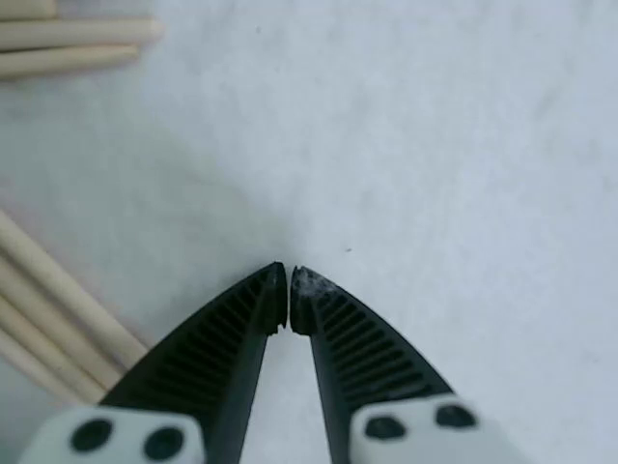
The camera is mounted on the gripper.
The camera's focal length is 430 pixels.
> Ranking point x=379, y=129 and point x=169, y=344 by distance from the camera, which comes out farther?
Point x=379, y=129
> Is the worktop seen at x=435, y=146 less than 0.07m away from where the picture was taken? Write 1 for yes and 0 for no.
0
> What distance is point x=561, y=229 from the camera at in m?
0.156m
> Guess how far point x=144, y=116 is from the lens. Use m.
0.122m
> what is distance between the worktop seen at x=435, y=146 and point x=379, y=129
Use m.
0.020m
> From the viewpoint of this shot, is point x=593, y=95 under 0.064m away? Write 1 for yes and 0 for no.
0
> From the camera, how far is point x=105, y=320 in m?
0.128m
